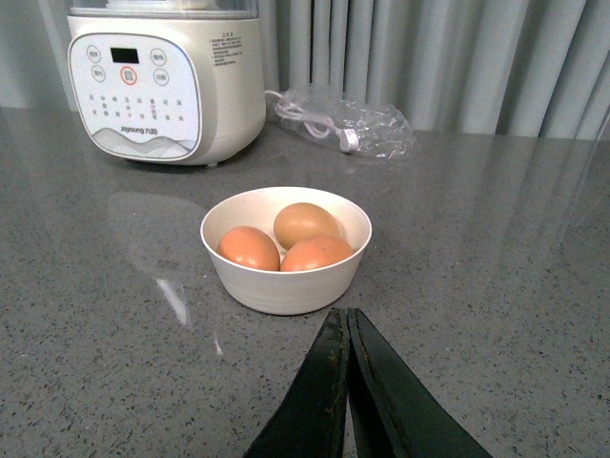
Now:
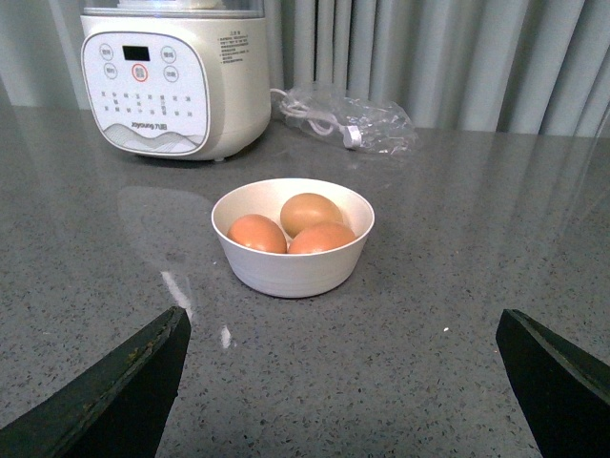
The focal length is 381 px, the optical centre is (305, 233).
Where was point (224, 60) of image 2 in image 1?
[216, 63]
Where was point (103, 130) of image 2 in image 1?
[91, 134]
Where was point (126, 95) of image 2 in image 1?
[115, 99]
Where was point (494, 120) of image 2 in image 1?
[493, 123]
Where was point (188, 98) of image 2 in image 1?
[179, 102]
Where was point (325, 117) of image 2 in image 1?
[321, 120]
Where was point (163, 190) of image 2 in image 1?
[153, 197]
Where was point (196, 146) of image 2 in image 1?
[188, 151]
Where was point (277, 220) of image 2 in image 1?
[270, 232]
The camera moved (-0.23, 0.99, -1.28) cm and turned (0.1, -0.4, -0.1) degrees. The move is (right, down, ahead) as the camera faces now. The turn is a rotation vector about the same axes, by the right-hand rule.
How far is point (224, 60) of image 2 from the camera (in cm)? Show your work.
Same point in image 1: (216, 63)
Lens distortion: small
Without the rotation = (216, 63) rotated by (-0.1, 0.4, 0.1) degrees = (219, 64)
Parallax in x = 219 - 224 = -5 px, too small to triangulate
Depth by eye ~ 41.8 cm
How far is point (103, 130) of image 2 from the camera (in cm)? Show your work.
Same point in image 1: (91, 134)
Lens distortion: small
Without the rotation = (91, 134) rotated by (-0.1, 0.4, 0.1) degrees = (95, 135)
Parallax in x = 95 - 103 = -8 px, too small to triangulate
Depth by eye ~ 45.5 cm
